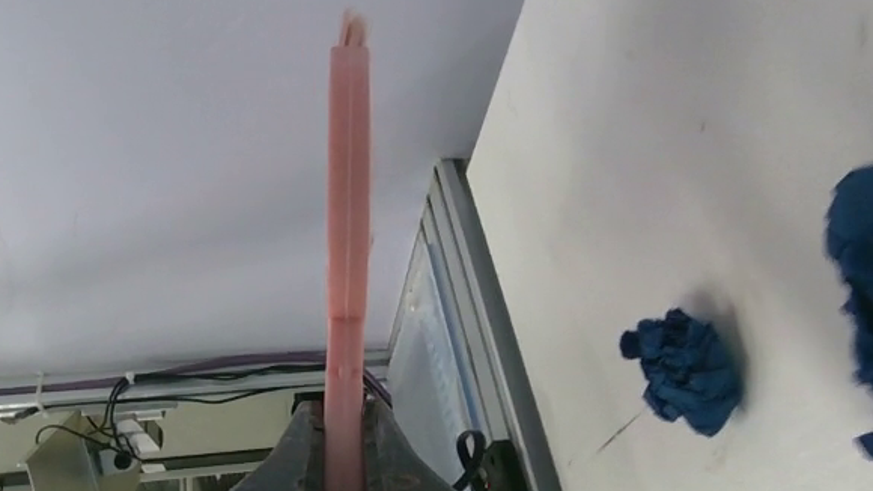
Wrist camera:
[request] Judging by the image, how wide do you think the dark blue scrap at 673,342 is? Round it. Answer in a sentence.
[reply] The estimated width of the dark blue scrap at 673,342 is 3 centimetres.
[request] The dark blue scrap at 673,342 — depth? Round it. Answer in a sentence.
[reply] From where the picture was taken, the dark blue scrap at 673,342 is about 20 centimetres away.
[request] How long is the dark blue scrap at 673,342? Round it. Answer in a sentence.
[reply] Measured along its longest side, the dark blue scrap at 673,342 is about 4 centimetres.
